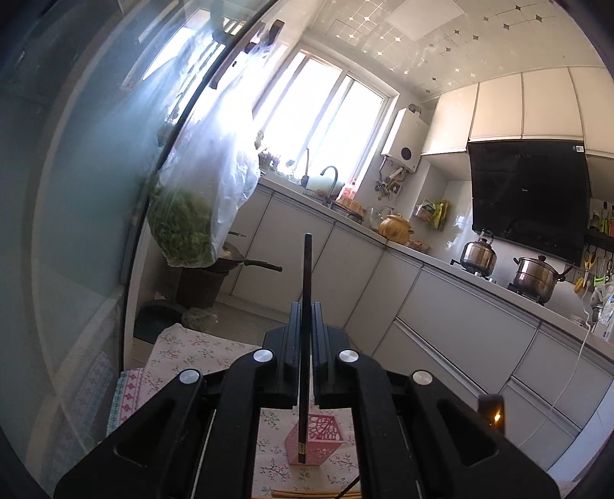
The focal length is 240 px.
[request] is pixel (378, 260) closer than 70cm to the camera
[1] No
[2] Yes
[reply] 1
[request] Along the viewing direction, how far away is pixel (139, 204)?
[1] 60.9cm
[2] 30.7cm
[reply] 2
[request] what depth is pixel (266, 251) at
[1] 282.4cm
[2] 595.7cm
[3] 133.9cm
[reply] 3
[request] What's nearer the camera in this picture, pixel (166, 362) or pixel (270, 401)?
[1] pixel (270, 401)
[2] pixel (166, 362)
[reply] 1
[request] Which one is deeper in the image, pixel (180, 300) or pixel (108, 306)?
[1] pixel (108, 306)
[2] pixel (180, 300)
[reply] 2
